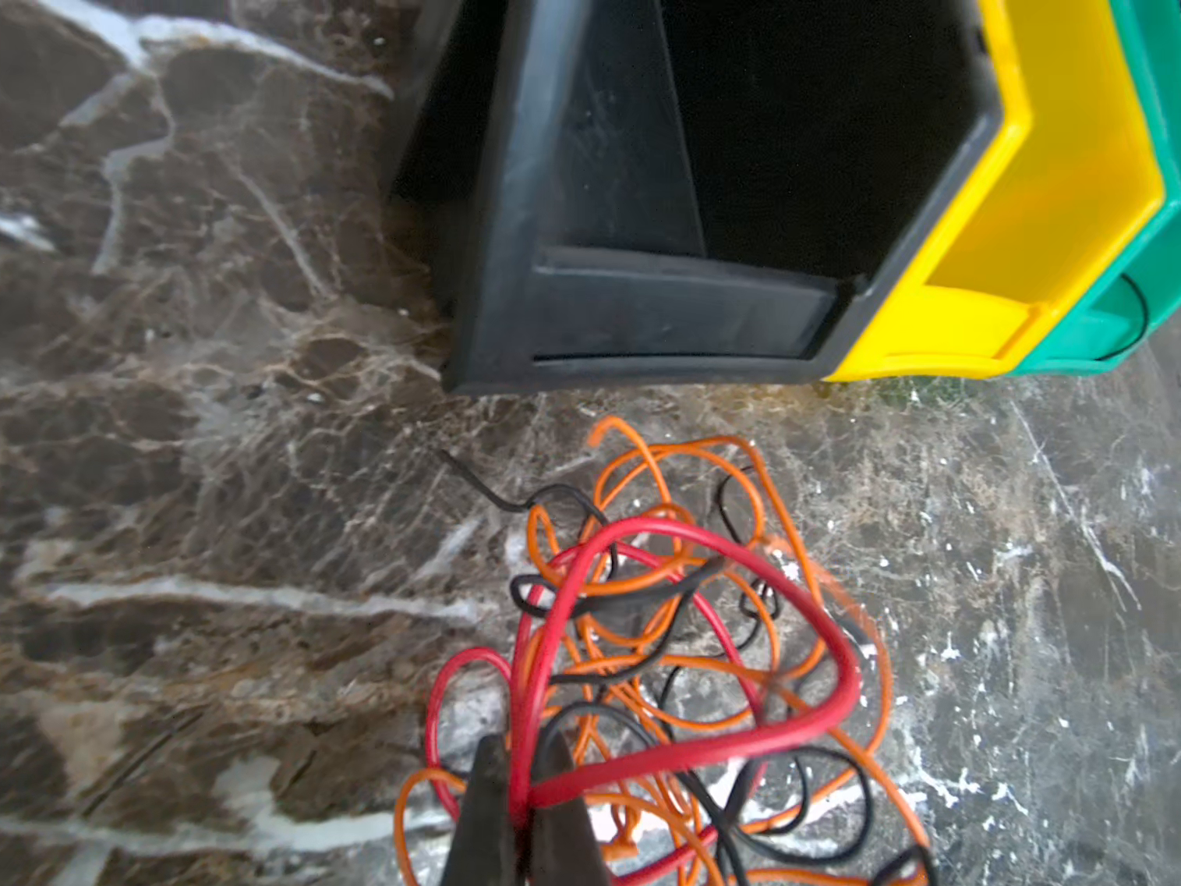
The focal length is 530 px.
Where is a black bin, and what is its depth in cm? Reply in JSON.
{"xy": [683, 173], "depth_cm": 17.9}
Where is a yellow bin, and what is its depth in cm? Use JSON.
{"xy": [974, 306], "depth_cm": 17.5}
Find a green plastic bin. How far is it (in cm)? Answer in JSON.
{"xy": [1125, 306], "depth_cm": 25.4}
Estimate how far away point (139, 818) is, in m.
0.093
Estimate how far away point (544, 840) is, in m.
0.069
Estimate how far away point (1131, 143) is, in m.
0.173
